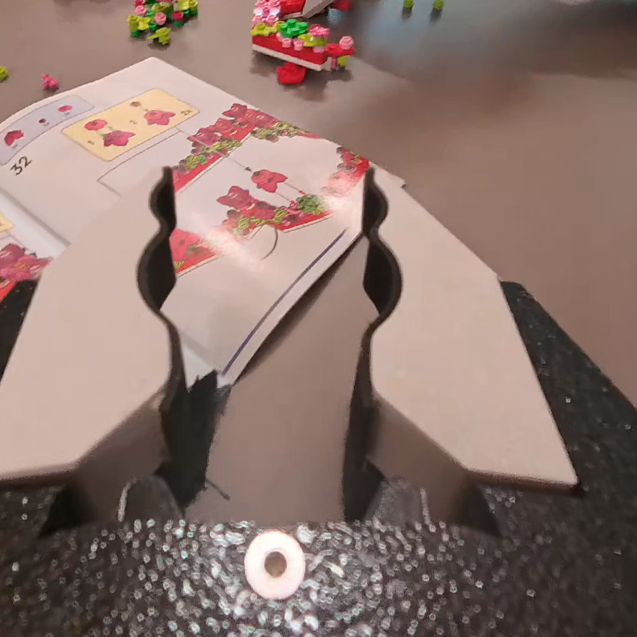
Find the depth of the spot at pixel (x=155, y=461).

7.5 cm

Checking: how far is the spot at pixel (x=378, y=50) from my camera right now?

28.5 cm

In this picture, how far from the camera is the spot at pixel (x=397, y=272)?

9.7 cm

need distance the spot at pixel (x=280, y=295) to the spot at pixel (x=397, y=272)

9.5 cm

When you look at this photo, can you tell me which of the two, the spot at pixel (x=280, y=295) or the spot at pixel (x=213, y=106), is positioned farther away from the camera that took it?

the spot at pixel (x=213, y=106)

